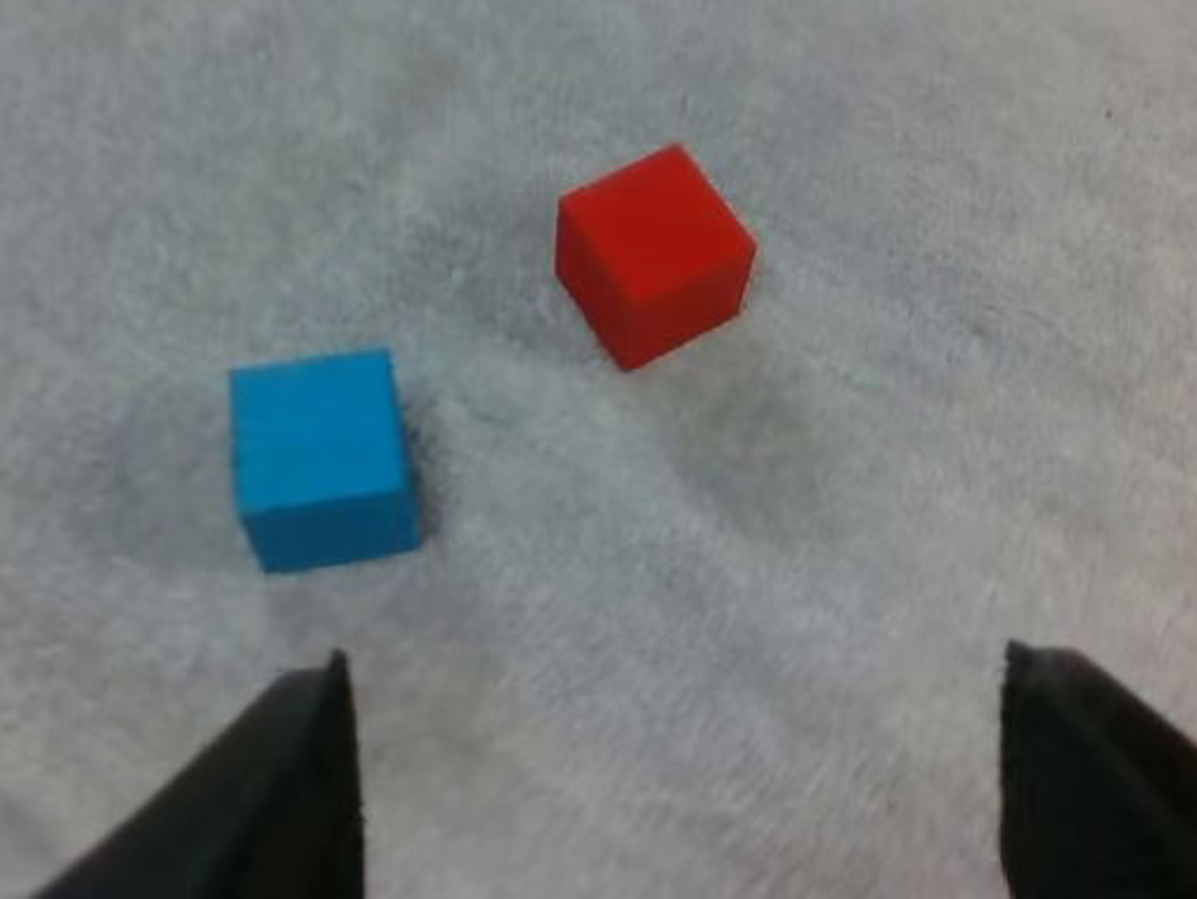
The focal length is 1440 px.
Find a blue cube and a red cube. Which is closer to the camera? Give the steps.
Blue cube: pixel (318, 436), depth ≈ 33.2 cm
Red cube: pixel (656, 254), depth ≈ 36.5 cm
Compare the depths: 33.2 < 36.5
Closer to the camera: blue cube
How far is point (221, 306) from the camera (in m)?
0.394
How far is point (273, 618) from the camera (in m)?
0.352
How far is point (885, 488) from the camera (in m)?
0.378
